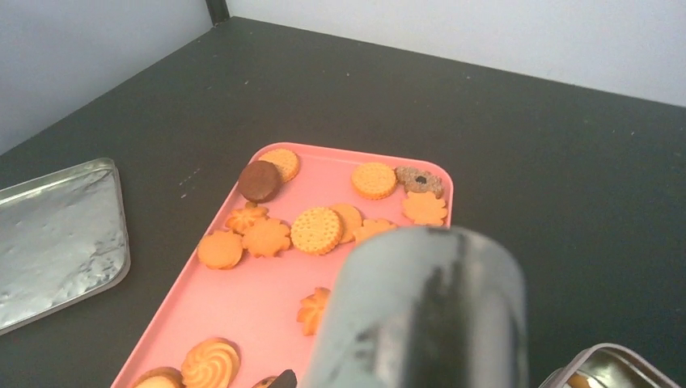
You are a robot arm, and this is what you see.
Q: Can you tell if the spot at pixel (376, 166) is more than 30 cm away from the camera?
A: Yes
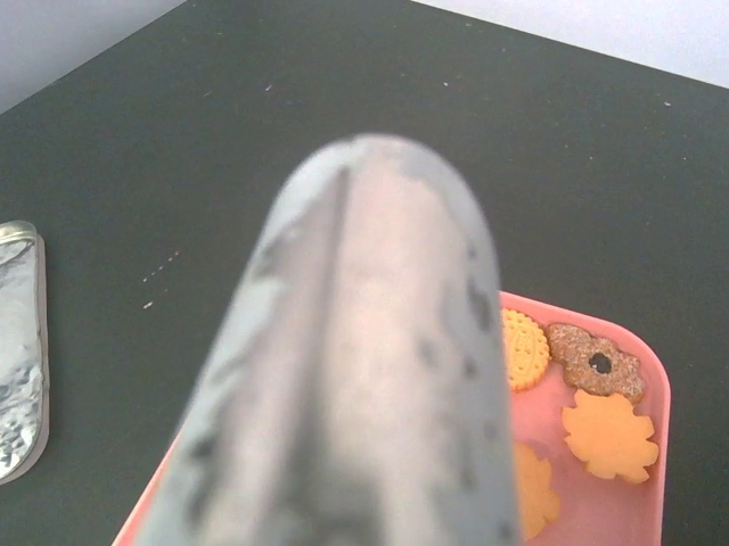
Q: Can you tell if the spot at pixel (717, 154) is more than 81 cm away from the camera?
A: No
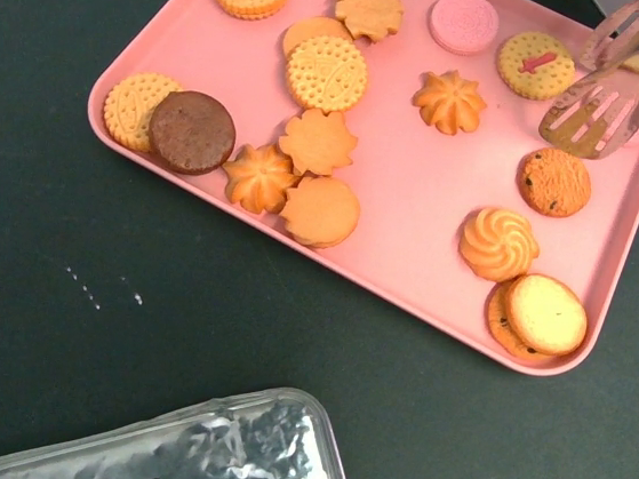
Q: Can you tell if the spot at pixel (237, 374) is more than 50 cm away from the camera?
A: No
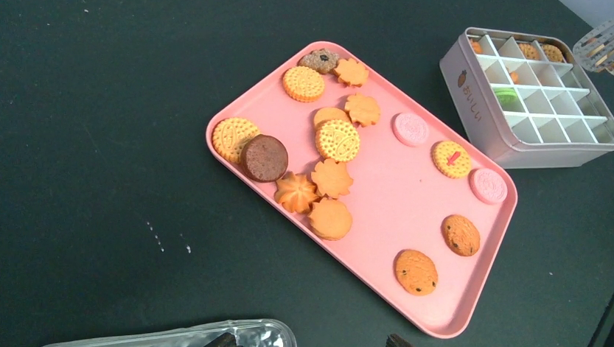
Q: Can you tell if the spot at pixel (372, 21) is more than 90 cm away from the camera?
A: No
